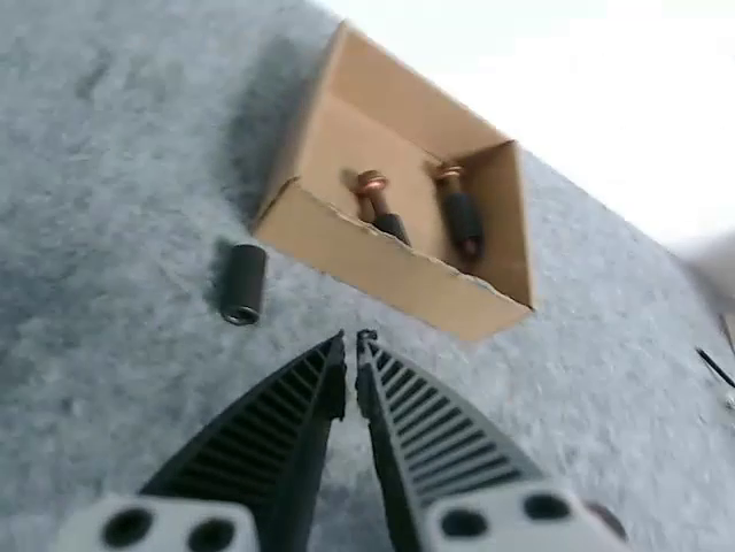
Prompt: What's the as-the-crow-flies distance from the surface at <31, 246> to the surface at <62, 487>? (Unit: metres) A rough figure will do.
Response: Approximately 0.09 metres.

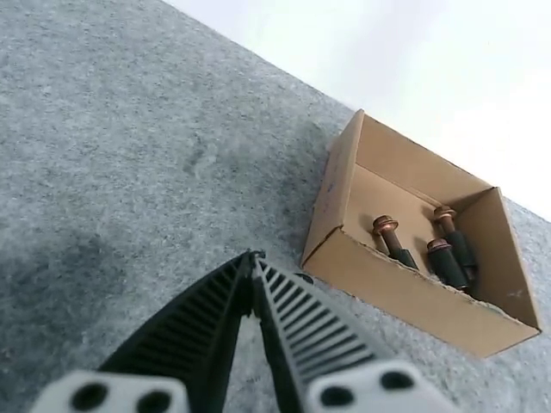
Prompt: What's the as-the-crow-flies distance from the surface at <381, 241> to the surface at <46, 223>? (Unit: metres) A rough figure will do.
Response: Approximately 0.23 metres.

